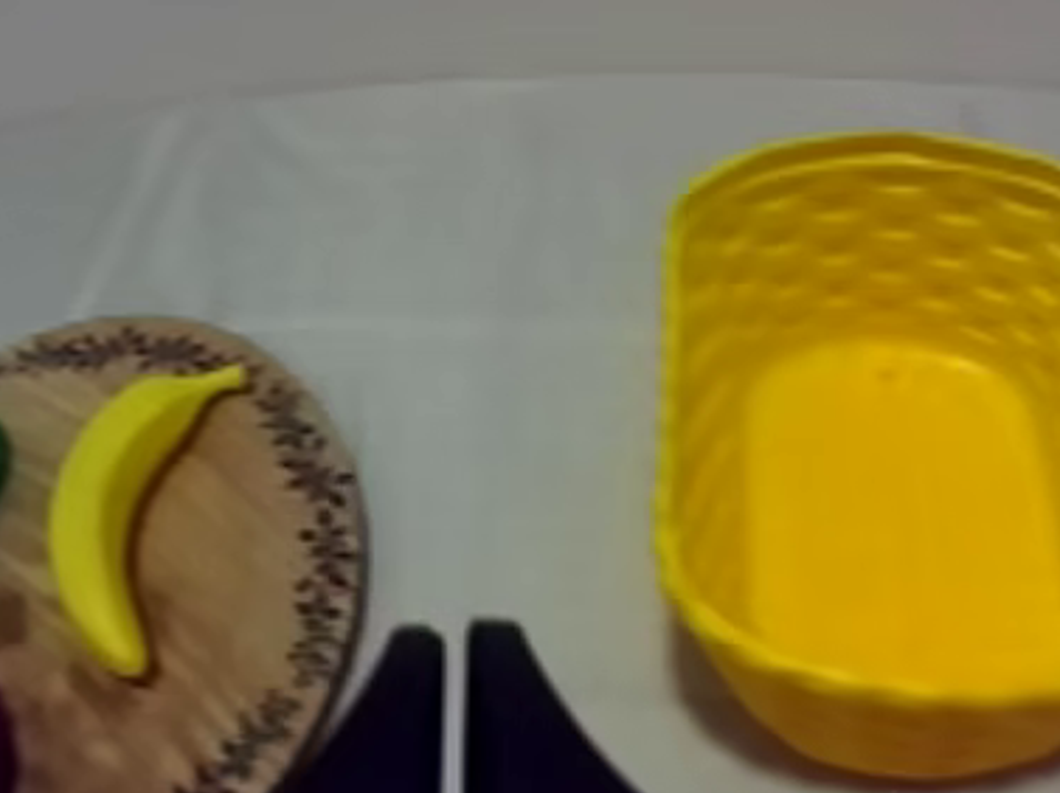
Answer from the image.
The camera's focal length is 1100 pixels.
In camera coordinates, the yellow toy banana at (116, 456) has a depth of 17 in.
